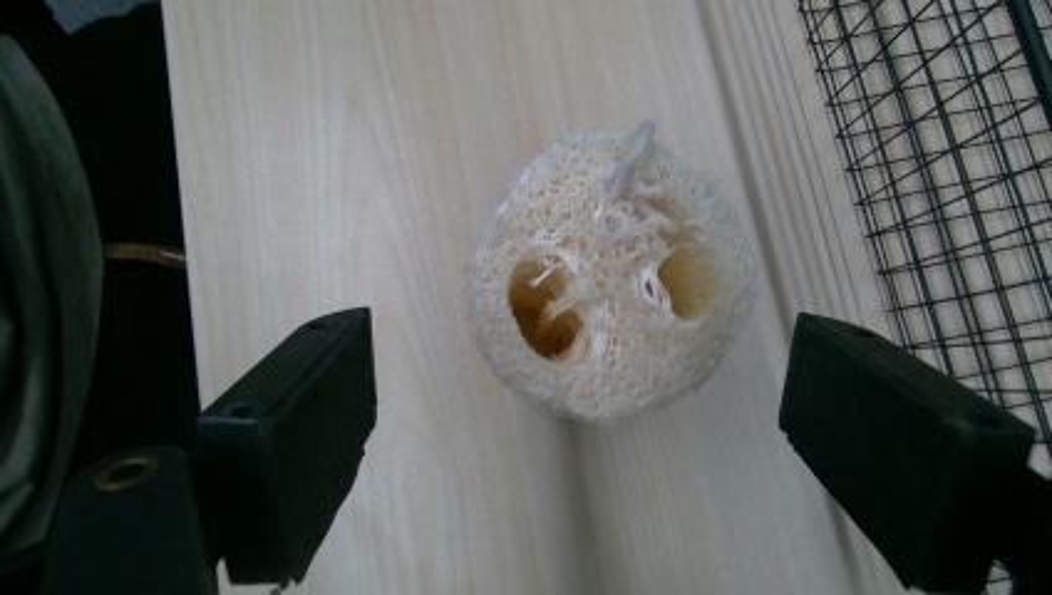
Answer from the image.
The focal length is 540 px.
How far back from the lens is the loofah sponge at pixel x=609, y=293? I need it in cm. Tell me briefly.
The camera sees the loofah sponge at pixel x=609, y=293 at a depth of 11.1 cm.
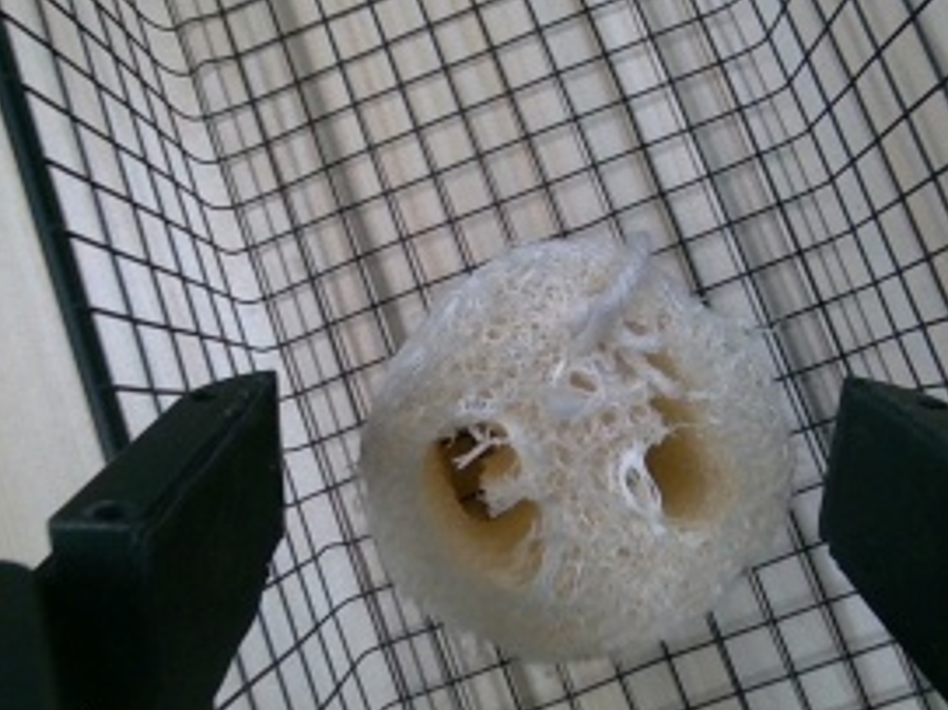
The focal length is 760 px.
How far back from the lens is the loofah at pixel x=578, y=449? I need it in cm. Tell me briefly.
The camera sees the loofah at pixel x=578, y=449 at a depth of 10.6 cm.
